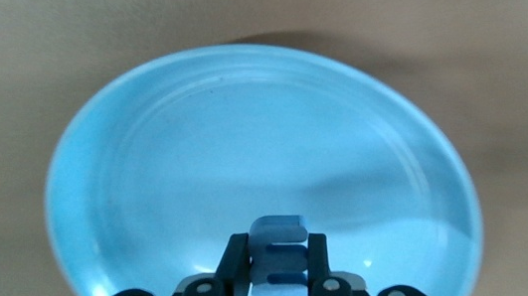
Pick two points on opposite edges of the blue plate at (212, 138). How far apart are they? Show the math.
Actual size: about 18.0 cm
Opposite edges: (49, 173), (470, 181)
Apparent size = sqrt((470 - 49)^2 + (181 - 173)^2) = 421 px
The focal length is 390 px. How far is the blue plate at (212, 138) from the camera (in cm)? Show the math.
Distance from the camera = focal length * actual size / apparent size = 390 * 18.0 / 421 = 16.7 cm
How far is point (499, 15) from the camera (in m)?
0.15
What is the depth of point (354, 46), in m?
0.16
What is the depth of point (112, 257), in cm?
20.0
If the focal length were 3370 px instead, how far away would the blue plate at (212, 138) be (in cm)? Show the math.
Distance from the camera = focal length * actual size / apparent size = 3370 * 18.0 / 421 = 144.1 cm
